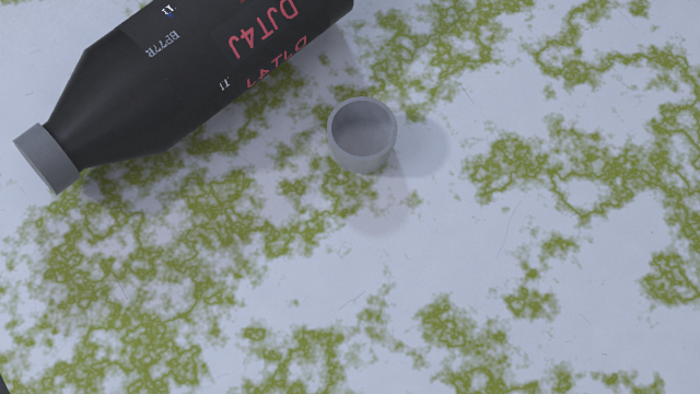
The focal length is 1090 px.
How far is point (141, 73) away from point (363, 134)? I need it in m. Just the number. 0.11
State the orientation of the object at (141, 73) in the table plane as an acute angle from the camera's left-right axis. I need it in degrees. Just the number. 42
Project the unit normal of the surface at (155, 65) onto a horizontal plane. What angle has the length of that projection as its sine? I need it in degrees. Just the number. 18
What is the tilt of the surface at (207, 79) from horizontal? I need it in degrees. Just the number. 55
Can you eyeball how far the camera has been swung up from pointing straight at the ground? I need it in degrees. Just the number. 22
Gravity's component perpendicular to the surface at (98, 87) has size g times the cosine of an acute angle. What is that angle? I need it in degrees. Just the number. 26
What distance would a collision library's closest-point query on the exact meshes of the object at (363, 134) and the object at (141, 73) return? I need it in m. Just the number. 0.03
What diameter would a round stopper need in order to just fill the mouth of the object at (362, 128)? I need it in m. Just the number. 0.03
